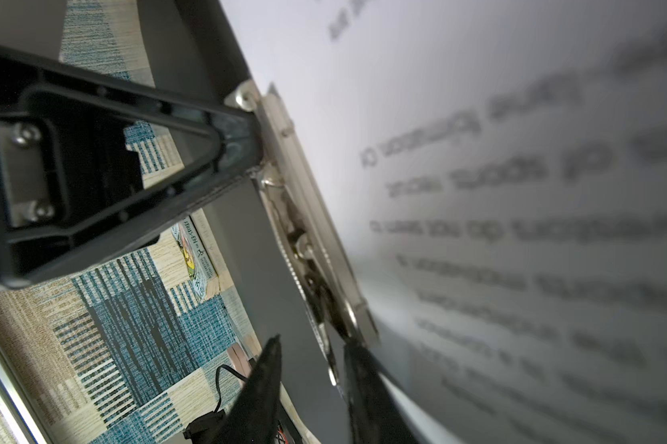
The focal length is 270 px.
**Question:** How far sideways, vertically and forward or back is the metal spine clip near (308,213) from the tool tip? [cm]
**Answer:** left: 0.1, then up: 4.5, then forward: 1.4

